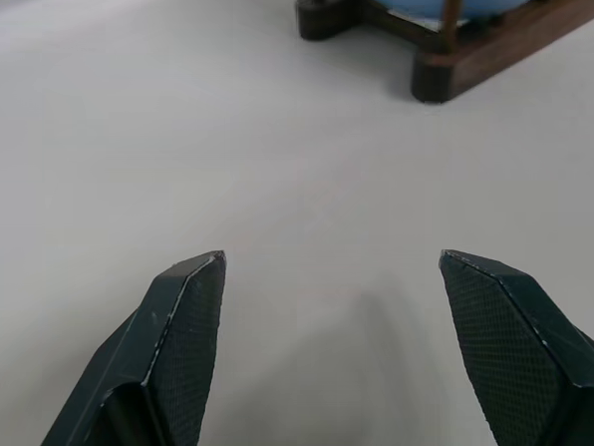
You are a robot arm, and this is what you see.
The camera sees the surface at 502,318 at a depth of 7.2 cm.
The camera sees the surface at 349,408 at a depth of 10.1 cm.
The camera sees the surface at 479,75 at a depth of 19.2 cm.
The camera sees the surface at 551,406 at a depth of 5.9 cm.
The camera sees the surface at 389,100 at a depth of 19.6 cm.
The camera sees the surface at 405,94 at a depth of 19.8 cm.
